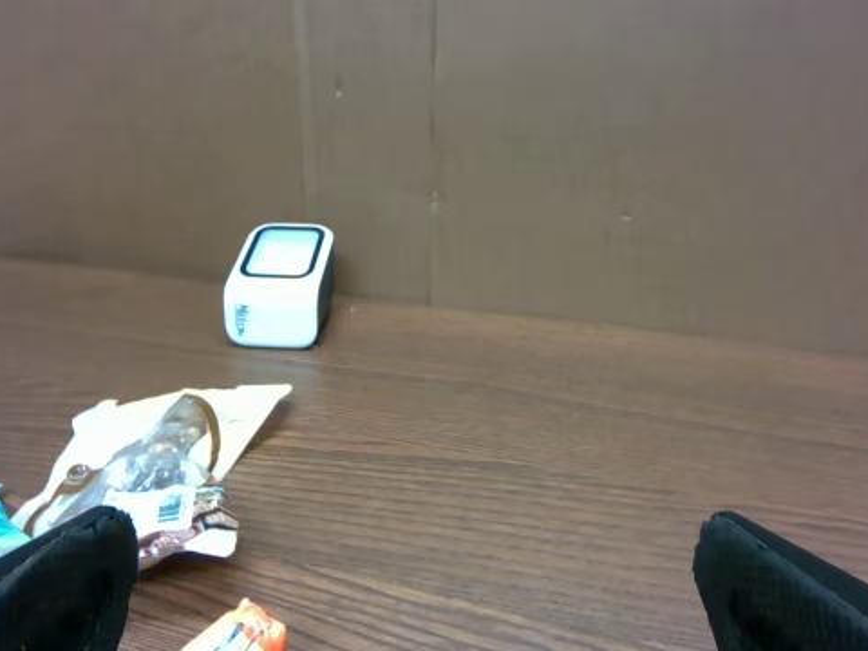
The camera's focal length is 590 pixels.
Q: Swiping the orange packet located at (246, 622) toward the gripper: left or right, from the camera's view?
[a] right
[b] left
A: [a]
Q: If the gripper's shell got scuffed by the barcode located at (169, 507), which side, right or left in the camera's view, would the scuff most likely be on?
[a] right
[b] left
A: [b]
